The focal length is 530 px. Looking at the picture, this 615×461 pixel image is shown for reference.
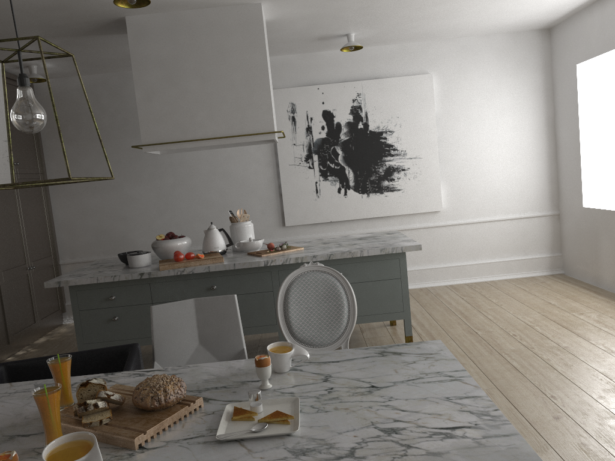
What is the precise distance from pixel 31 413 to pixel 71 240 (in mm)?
3933

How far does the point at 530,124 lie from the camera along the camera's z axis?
518cm

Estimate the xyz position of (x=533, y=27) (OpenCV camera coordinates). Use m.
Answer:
(2.10, -1.89, 4.96)

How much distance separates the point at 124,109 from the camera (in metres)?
5.12

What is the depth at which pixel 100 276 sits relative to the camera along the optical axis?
3323mm

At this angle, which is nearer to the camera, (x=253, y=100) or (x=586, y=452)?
(x=586, y=452)

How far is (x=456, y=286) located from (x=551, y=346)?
1.88m

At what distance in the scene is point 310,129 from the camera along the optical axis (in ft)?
16.8

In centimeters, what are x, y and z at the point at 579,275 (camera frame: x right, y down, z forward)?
(255, 42, 499)

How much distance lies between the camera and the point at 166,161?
5176 mm

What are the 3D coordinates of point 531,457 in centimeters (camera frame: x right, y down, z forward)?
(47, 48, 113)

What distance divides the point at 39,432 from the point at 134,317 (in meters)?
1.97

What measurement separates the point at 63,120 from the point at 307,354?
436 cm

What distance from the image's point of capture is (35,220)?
4.93 meters

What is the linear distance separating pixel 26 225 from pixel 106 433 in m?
3.97

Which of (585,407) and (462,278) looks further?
(462,278)

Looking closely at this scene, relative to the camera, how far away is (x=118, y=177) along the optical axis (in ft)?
17.0

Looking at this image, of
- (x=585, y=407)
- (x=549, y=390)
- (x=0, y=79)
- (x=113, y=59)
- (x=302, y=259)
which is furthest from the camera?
(x=113, y=59)

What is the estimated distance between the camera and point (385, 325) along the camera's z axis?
416 centimetres

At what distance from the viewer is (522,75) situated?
202 inches

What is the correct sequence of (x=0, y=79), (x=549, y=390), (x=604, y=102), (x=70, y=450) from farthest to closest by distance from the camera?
1. (x=604, y=102)
2. (x=549, y=390)
3. (x=0, y=79)
4. (x=70, y=450)

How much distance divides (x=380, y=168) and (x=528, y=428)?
316 cm

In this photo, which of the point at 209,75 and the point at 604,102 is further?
the point at 604,102
